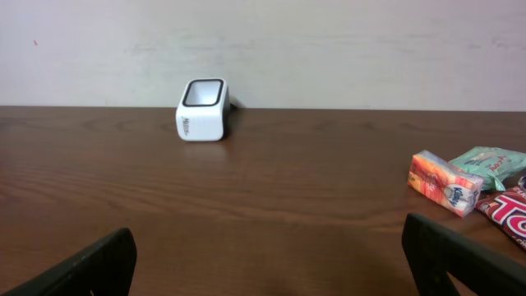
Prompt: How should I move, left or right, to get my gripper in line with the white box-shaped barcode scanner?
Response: left

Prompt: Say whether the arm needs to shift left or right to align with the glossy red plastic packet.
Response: right

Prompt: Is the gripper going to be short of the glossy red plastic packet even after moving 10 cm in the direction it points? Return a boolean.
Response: true

